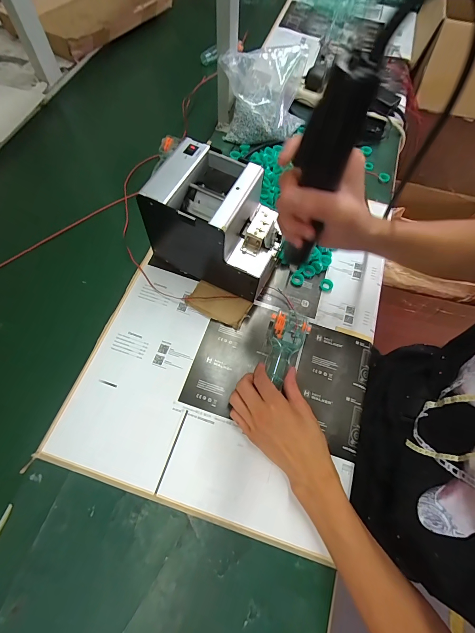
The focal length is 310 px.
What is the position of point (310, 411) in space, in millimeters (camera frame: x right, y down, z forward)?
(93, 122, 392)

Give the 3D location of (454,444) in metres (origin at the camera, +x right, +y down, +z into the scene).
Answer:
(0.244, 0.143, 0.345)

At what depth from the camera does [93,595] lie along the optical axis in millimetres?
333

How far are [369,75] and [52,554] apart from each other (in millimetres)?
541

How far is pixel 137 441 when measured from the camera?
0.404m

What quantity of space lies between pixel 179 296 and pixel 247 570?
1.216 ft

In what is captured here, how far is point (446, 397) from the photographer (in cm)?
36.1

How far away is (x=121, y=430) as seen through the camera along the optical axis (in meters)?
0.408

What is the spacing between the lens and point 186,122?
687 millimetres

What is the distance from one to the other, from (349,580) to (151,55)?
1326mm

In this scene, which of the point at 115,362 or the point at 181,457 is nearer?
the point at 181,457

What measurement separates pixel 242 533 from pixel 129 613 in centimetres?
14.2

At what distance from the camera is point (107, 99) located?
0.942 meters

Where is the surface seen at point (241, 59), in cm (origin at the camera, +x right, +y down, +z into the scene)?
(0.7, -46.3, 55.1)

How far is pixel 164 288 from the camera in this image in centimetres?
49.6

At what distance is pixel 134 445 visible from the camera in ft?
1.317

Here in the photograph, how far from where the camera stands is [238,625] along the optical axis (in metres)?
0.335

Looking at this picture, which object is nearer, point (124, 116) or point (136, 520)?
point (136, 520)

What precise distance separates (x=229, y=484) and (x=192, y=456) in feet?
0.193

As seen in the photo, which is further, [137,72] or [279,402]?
[137,72]

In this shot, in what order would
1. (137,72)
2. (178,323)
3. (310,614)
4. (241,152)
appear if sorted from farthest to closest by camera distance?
(137,72), (241,152), (178,323), (310,614)

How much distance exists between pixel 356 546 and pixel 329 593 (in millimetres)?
79

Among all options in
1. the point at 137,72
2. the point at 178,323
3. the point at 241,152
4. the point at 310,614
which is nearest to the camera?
the point at 310,614
